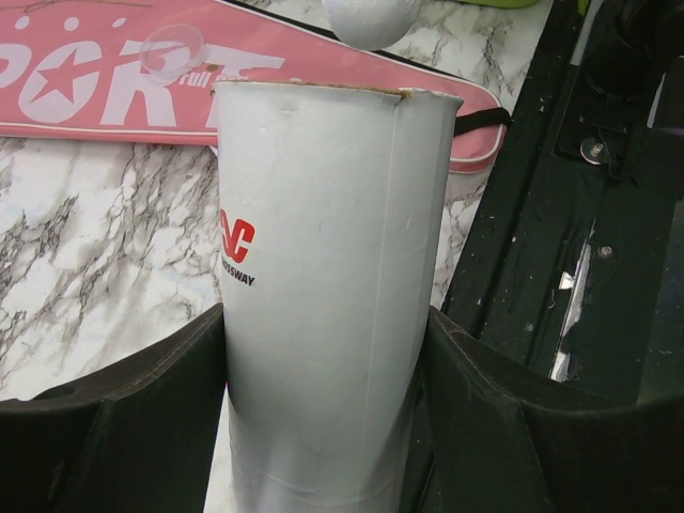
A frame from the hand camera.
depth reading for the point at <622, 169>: 38cm
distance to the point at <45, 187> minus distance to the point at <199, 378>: 32cm
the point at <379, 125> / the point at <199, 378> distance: 8cm
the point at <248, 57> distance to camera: 42cm
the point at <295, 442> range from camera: 11cm
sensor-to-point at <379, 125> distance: 9cm
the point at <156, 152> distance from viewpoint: 43cm
